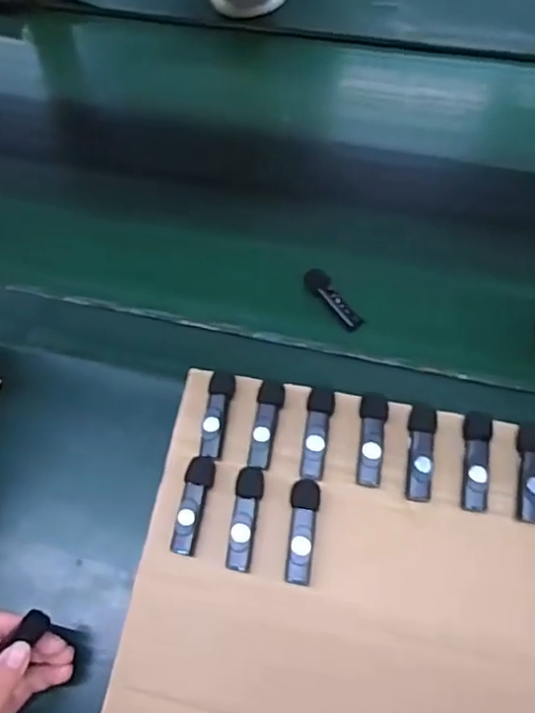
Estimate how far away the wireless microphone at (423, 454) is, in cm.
41.3
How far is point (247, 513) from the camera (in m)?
0.399
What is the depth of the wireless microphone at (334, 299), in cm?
53.7
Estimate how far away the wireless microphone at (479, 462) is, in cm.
40.9
